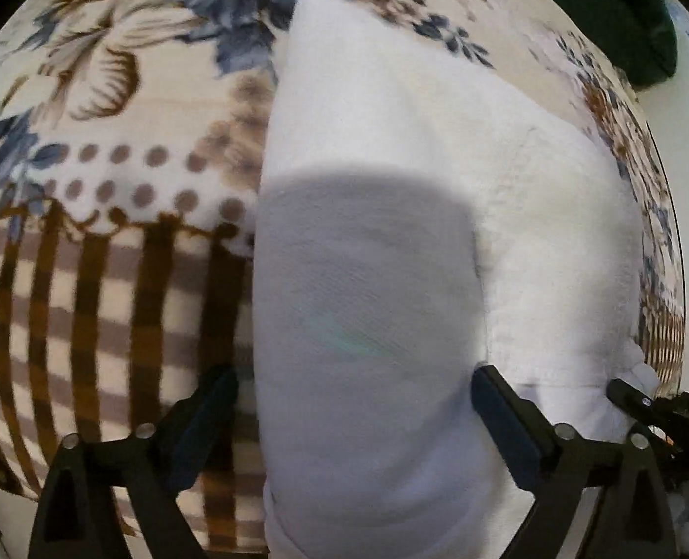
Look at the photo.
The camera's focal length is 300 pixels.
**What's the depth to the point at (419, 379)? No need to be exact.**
About 0.10 meters.

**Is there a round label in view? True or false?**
False.

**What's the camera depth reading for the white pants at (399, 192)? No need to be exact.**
About 0.11 meters.

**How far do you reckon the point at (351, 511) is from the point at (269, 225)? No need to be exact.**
About 0.11 meters.

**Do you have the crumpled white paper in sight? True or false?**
False.

